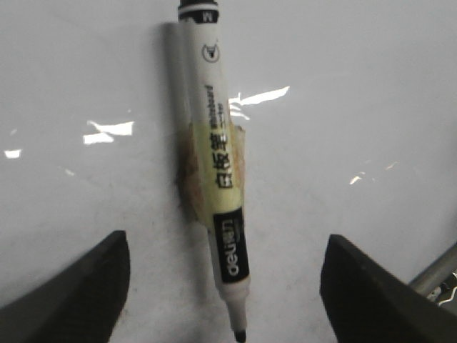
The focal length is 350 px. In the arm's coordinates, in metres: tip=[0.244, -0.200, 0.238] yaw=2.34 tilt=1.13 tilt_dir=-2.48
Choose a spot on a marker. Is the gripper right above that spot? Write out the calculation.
Marker: pixel (213, 142)
Where the gripper would land: (195, 312)
Offset right in the picture ≈ -0.011 m (as if seen from straight overhead; perspective puts the point's pixel right of the landing spot)
Offset up in the picture ≈ 0.032 m
Picture right, in the arm's axes = (cos(yaw), sin(yaw)) = (cos(2.34), sin(2.34)) = (-0.696, 0.718)
Picture up, in the arm's axes = (-sin(yaw), cos(yaw)) = (-0.718, -0.696)
Move = offset right × picture right + offset up × picture up = -0.011 × (-0.696, 0.718) + 0.032 × (-0.718, -0.696) = (-0.015, -0.030) m
Goal = tip + move = (0.244, -0.200) + (-0.015, -0.030) = (0.229, -0.230) m
Distance to move = √((-0.015)² + (-0.030)²) = 0.034 m
Lined up (within 0.02 m)? 0.034 ≥ 0.02, so no
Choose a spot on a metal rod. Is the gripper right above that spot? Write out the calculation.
Metal rod: pixel (435, 274)
Where the gripper would land: (195, 312)
Offset right in the picture ≈ 0.194 m
Offset up in the picture ≈ 0.068 m
Picture right, in the arm's axes = (cos(yaw), sin(yaw)) = (cos(2.34), sin(2.34)) = (-0.696, 0.718)
Picture up, in the arm's axes = (-sin(yaw), cos(yaw)) = (-0.718, -0.696)
Move = offset right × picture right + offset up × picture up = 0.194 × (-0.696, 0.718) + 0.068 × (-0.718, -0.696) = (-0.184, 0.092) m
Goal = tip + move = (0.244, -0.200) + (-0.184, 0.092) = (0.060, -0.108) m
Distance to move = √((-0.184)² + 0.092²) = 0.206 m
Lined up (within 0.02 m)? 0.206 ≥ 0.02, so no
